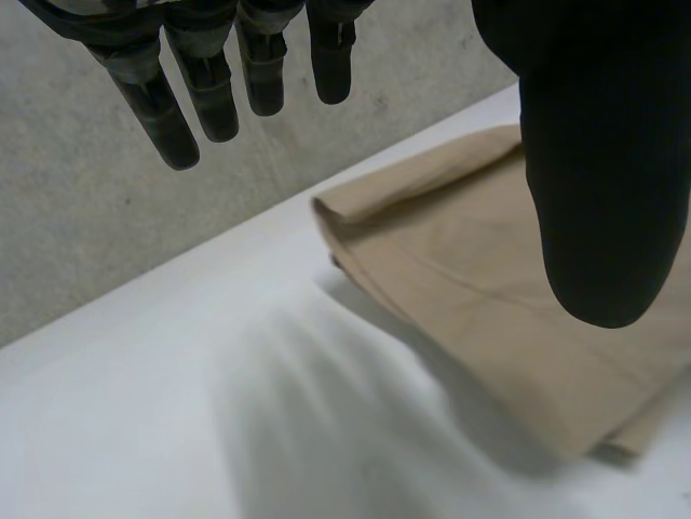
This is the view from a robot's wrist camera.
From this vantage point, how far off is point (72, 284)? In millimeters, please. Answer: 577mm
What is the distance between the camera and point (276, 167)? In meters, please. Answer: 0.661m
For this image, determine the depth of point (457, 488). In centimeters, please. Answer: 25.5cm
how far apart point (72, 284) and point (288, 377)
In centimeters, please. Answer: 39.3cm
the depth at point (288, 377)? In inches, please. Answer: 14.5in
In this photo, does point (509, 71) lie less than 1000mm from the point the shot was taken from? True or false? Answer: true
